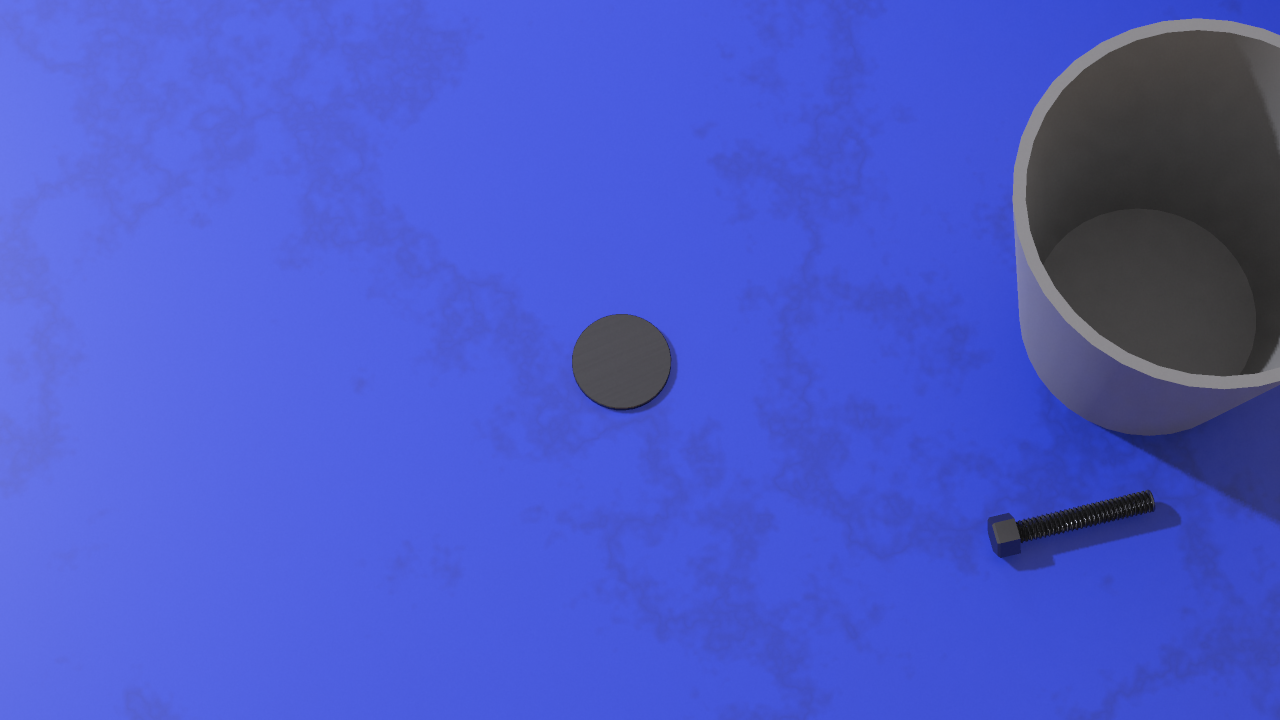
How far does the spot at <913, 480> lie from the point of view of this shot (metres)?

0.684 m.

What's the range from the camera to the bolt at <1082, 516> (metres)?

0.674 m.

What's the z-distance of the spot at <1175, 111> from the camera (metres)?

0.660 m.

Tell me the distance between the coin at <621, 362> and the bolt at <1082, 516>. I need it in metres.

0.123 m.

